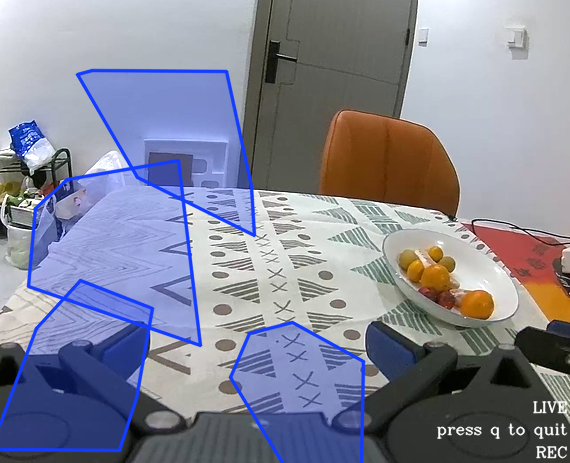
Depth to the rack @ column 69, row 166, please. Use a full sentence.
The rack @ column 69, row 166 appears at a camera distance of 1.54 m.
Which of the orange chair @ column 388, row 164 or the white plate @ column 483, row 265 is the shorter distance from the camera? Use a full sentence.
The orange chair @ column 388, row 164 and the white plate @ column 483, row 265 differ in depth, and the closer of them is the white plate.
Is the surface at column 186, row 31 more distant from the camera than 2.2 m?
No.
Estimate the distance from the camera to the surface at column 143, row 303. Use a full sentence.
Relative to the camera, the surface at column 143, row 303 sits at a depth of 0.29 m.
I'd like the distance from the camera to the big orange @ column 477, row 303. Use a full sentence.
The picture puts the big orange @ column 477, row 303 at a depth of 0.32 m.
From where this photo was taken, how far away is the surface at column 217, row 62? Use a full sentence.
The distance from the camera to the surface at column 217, row 62 is 1.49 m.
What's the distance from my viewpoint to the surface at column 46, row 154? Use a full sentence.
The surface at column 46, row 154 appears at a camera distance of 1.38 m.
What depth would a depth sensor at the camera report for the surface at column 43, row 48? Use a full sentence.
The range from the camera to the surface at column 43, row 48 is 1.22 m.
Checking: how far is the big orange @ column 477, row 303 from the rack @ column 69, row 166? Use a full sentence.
distance from the big orange @ column 477, row 303 to the rack @ column 69, row 166 is roughly 1.94 m
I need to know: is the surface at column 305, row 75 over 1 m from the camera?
Yes.
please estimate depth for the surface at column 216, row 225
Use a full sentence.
The camera is separated from the surface at column 216, row 225 by 0.46 m.
